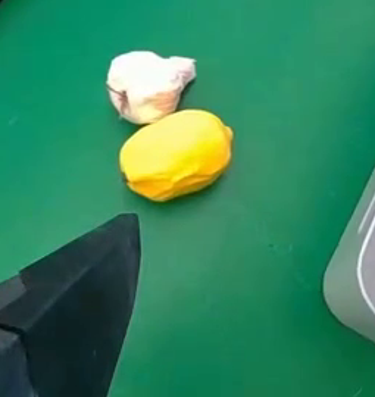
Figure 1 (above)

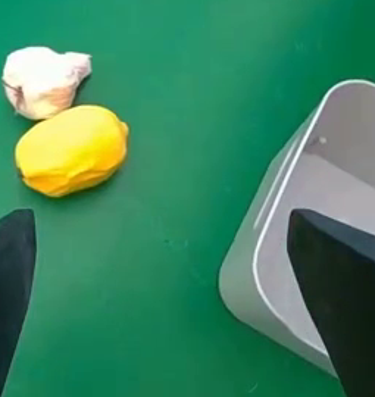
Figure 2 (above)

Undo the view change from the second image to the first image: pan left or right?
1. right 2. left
1.
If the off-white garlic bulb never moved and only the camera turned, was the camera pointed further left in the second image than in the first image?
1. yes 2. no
2.
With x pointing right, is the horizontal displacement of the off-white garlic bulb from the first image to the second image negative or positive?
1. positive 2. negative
2.
